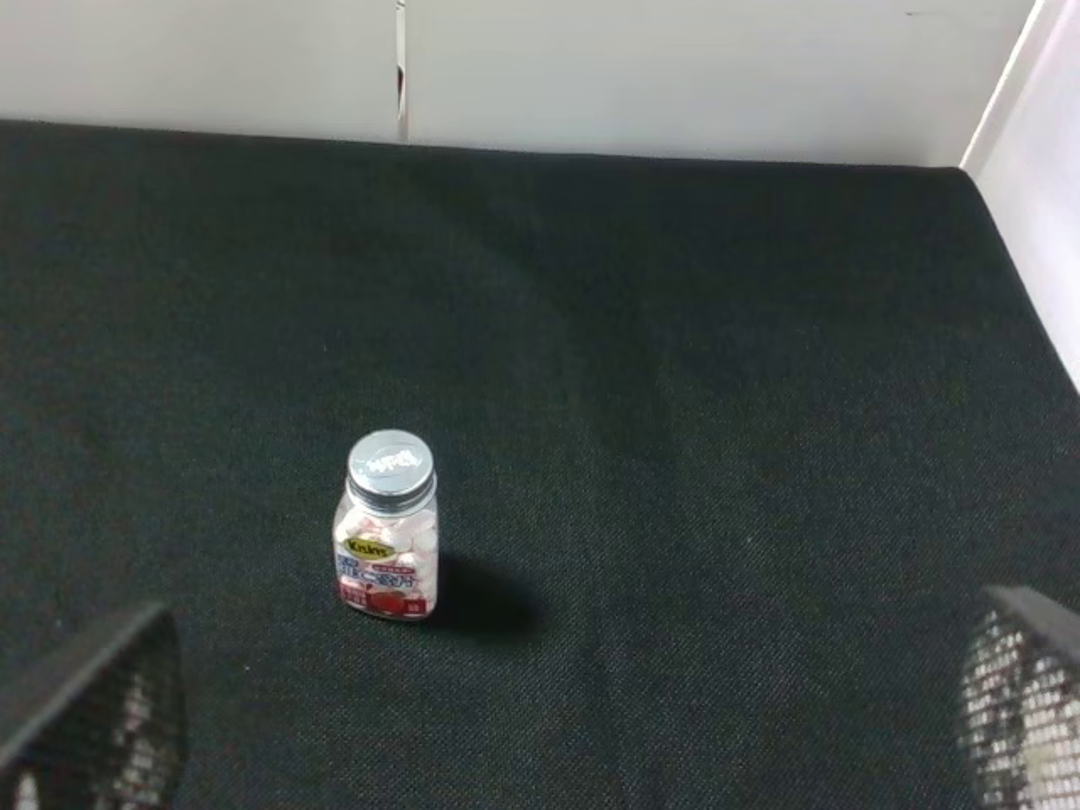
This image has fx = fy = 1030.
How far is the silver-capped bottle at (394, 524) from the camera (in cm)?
38.6
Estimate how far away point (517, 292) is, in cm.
56.3
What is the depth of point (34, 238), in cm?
55.2
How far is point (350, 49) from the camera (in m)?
0.63
